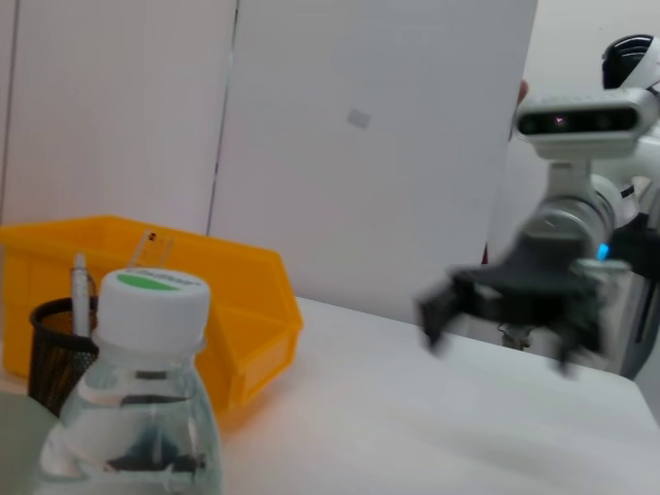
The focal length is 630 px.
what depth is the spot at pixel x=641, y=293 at roughly 1.984 m
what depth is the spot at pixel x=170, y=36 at roughly 0.748 m
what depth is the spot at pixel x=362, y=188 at roughly 0.877 m
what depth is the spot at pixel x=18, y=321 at roughly 0.495 m
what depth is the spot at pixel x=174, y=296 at roughly 0.178 m
